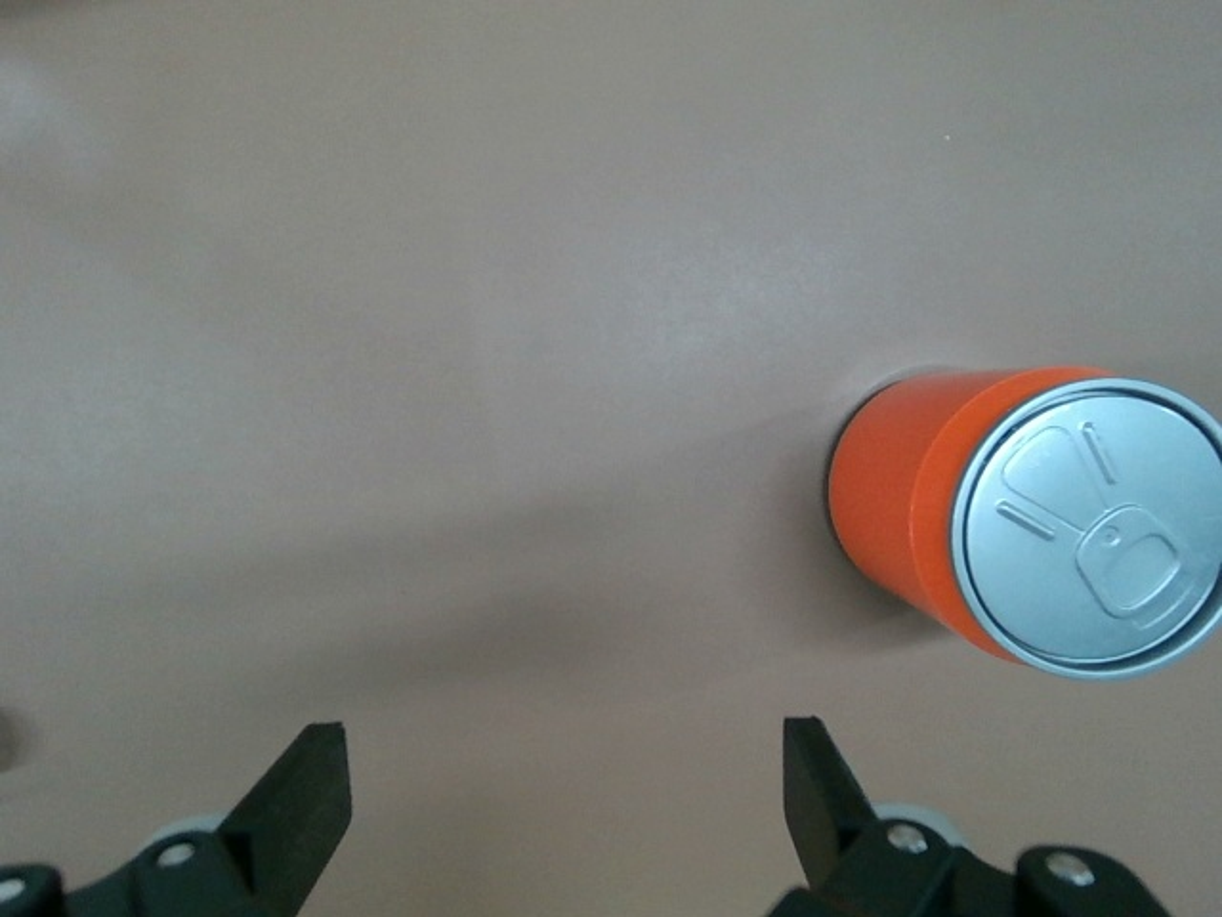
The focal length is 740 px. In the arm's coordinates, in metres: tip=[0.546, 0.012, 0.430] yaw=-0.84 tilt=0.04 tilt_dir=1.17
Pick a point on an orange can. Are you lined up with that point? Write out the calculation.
Orange can: at (1022, 545)
Going straight down, the gripper lands at: (607, 493)
Gap right in the picture ≈ 0.228 m
Gap up in the picture ≈ -0.007 m
Picture right, in the arm's axes = (cos(yaw), sin(yaw)) = (cos(-0.84), sin(-0.84)) = (0.667, -0.745)
Picture up, in the arm's axes = (-sin(yaw), cos(yaw)) = (0.745, 0.667)
Move = gap right × picture right + gap up × picture up = 0.228 × (0.667, -0.745) + (-0.007) × (0.745, 0.667) = (0.147, -0.175) m
Goal = tip + move = (0.546, 0.012) + (0.147, -0.175) = (0.693, -0.163) m
Length of the move = √(0.147² + (-0.175)²) = 0.229 m
Lined up (within 0.02 m)? 0.229 ≥ 0.02, so no
